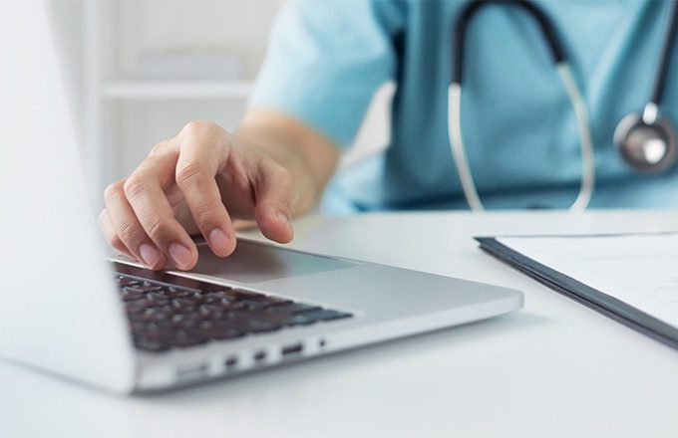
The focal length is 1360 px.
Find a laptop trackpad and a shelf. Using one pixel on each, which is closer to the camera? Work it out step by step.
Laptop trackpad: pixel (263, 262), depth ≈ 79.5 cm
Shelf: pixel (176, 89), depth ≈ 248.3 cm
Depths: 79.5 < 248.3
Answer: laptop trackpad
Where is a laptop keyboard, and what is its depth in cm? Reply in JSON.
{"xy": [206, 314], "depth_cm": 63.2}
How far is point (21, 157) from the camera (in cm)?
56.9
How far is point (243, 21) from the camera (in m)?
2.658
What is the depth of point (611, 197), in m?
1.357
